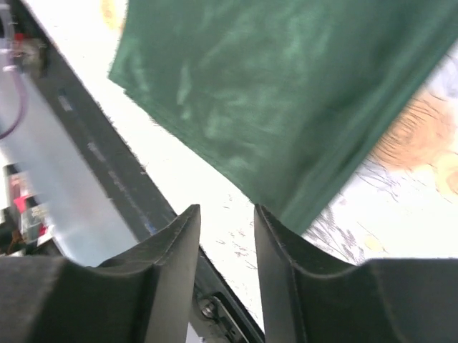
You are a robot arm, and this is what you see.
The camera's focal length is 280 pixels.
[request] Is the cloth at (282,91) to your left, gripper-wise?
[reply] No
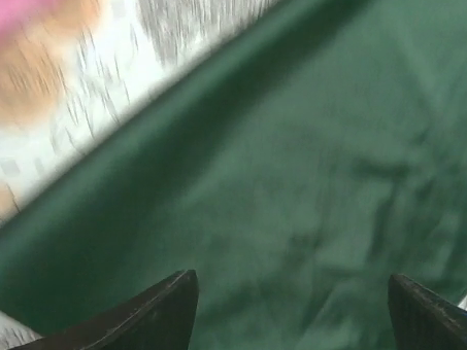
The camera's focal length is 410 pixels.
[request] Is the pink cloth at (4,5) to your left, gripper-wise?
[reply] Yes
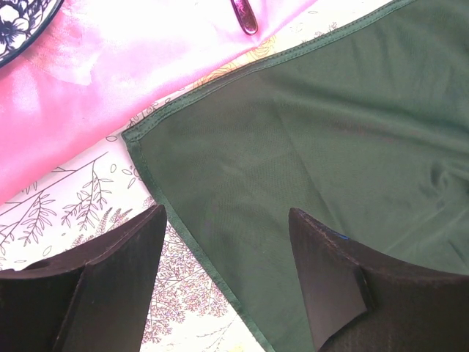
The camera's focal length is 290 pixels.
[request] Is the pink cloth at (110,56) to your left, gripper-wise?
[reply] Yes
